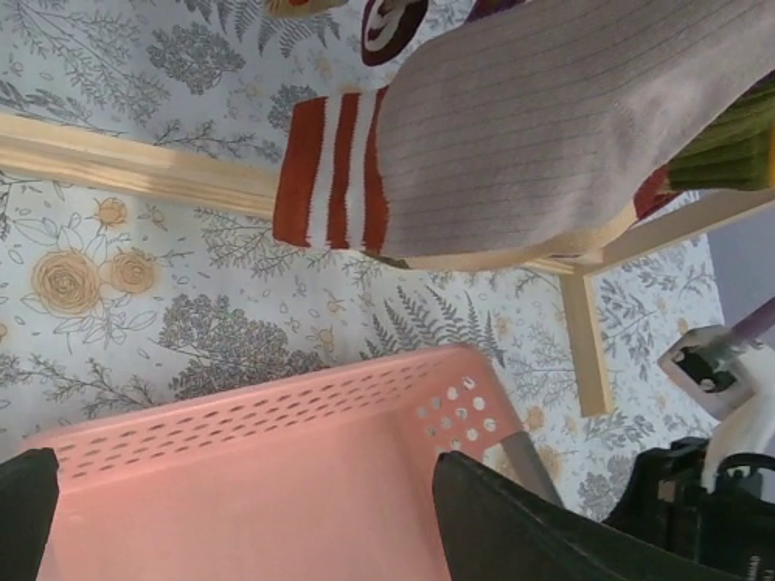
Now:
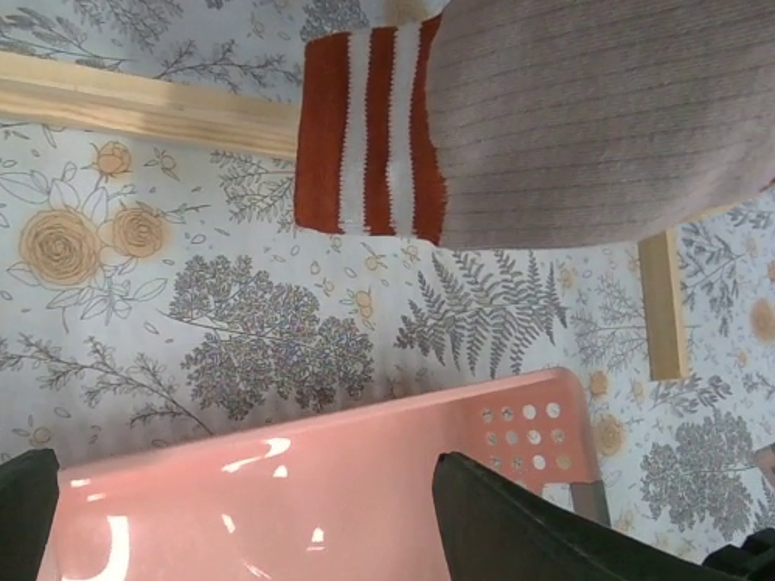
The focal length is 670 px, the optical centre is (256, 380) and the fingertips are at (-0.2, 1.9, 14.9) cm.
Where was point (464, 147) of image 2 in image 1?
[402, 175]
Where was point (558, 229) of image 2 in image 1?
[466, 237]
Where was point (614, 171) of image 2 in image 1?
[503, 191]
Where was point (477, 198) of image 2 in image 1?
[411, 216]
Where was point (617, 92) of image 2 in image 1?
[503, 132]
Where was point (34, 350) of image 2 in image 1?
[42, 368]
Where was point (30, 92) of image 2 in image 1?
[49, 153]
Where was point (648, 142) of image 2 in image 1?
[525, 169]
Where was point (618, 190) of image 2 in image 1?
[507, 205]
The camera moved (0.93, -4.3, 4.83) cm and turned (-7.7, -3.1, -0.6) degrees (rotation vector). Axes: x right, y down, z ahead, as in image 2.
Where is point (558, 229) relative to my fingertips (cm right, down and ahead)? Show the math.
Match in image 1: (466, 237)
Lens distortion: small
With the camera's turn undone = (466, 237) rotated by (7.7, 3.1, 0.6) degrees = (518, 138)
Parallax in y = 138 − 229 = -91 px
Pixels from centre = 138 − 380 = -242 px
Depth = (focal length × move down − pixels from centre × move ahead) ÷ parallax = (670 × (-4.3) − (-242) × 4.83) ÷ (-91) = (-2881 − (-1168.86)) ÷ (-91) = -1712.14 ÷ (-91) = 18.8 cm
Right of the camera = (x − centre x) × depth ÷ focal length = (558 − 256) × 18.8 ÷ 670 = 8.5 cm
Down from the camera = (y − centre y) × depth ÷ focal length = (229 − 380) × 18.8 ÷ 670 = -4.2 cm
Offset = (right, down, depth) − fingertips = (8.5, -4.2, 18.8) − (-0.2, 1.9, 14.9) = (8.7, -6.1, 3.9) cm
Between the fingers? no
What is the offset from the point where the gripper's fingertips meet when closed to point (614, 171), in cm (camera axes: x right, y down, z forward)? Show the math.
Match in image 1: (503, 191)
Lens distortion: small
With the camera's turn undone = (503, 191) rotated by (7.7, 3.1, 0.6) degrees = (561, 87)
Parallax in y = 87 − 171 = -84 px
Pixels from centre = 87 − 380 = -293 px
Depth = (focal length × move down − pixels from centre × move ahead) ÷ parallax = (670 × (-4.3) − (-293) × 4.83) ÷ (-84) = (-2881 − (-1415.19)) ÷ (-84) = -1465.81 ÷ (-84) = 17.5 cm
Right of the camera = (x − centre x) × depth ÷ focal length = (614 − 256) × 17.5 ÷ 670 = 9.4 cm
Down from the camera = (y − centre y) × depth ÷ focal length = (171 − 380) × 17.5 ÷ 670 = -5.5 cm
Offset = (right, down, depth) − fingertips = (9.4, -5.5, 17.5) − (-0.2, 1.9, 14.9) = (9.6, -7.4, 2.6) cm
Between the fingers? no
